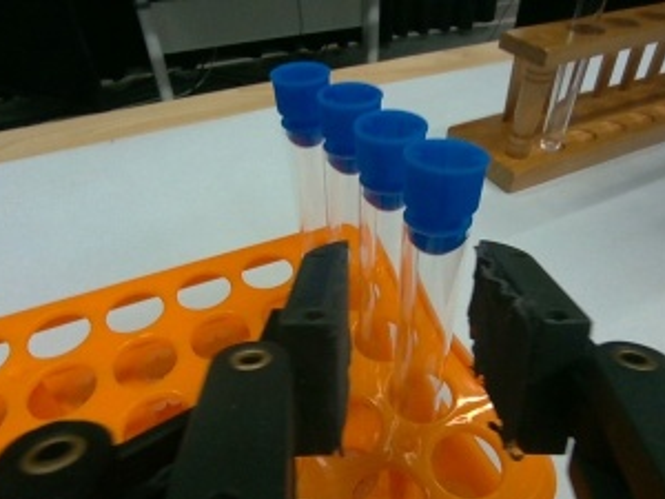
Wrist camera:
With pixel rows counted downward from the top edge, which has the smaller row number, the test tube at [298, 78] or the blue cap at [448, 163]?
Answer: the test tube
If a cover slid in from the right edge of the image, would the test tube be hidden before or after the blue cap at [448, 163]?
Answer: after
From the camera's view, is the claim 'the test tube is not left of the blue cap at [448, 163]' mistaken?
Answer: yes
